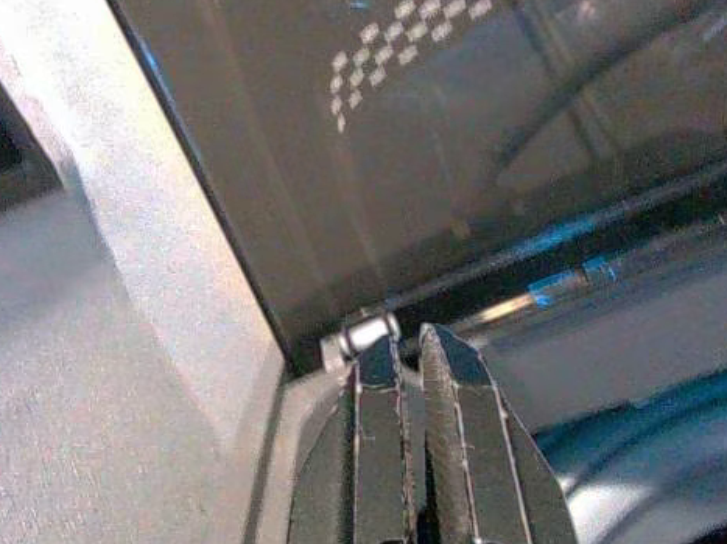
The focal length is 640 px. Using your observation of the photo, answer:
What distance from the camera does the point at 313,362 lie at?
365 mm

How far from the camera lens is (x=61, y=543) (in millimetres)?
376

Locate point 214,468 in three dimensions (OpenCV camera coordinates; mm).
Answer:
(-137, 180, 571)

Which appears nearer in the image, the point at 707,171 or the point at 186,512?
the point at 707,171

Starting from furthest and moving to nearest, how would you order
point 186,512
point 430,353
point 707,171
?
point 186,512 > point 707,171 > point 430,353

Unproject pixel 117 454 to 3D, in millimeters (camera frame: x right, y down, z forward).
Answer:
(-181, 135, 456)

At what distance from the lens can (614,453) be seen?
41.1 cm

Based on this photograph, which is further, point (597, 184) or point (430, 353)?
point (597, 184)

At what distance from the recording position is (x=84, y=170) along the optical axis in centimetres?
53.1

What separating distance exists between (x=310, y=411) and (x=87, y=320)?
0.258 meters

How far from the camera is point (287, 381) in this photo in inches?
14.11

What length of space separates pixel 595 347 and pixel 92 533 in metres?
0.332

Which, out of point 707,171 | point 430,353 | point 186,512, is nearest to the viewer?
point 430,353

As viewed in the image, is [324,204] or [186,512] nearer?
[324,204]

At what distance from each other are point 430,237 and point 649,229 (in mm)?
112

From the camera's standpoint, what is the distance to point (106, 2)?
33.5cm

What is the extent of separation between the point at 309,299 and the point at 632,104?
19.9 centimetres

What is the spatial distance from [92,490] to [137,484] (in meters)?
0.047

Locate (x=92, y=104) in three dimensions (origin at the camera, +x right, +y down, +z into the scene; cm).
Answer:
(-22.9, -14.1, 52.1)

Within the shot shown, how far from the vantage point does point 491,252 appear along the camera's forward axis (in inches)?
13.90

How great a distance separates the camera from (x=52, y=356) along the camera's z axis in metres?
0.439

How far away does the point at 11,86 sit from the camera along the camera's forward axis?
503 millimetres

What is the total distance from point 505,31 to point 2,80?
1.336ft
